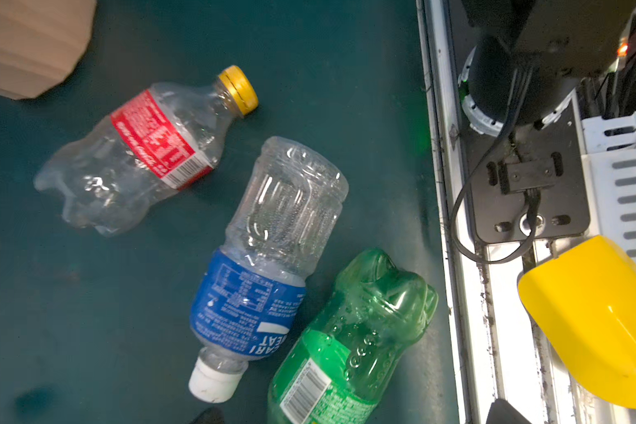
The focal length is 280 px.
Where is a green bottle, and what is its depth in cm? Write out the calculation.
Location: (346, 350)
Endpoints: (293, 346), (379, 402)
Size in the image = √((379 - 293)² + (402 - 346)²) = 103 px
Physical size ≈ 5.7 cm
Depth = focal length × physical size / size in the image = 280 × 5.7 / 103 = 15.5 cm
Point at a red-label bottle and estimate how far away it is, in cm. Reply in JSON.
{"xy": [150, 153], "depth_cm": 18.9}
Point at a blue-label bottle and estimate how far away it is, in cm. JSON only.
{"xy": [256, 285], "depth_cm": 16.0}
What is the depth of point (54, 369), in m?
0.249
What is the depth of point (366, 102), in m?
0.224
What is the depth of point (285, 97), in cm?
23.6
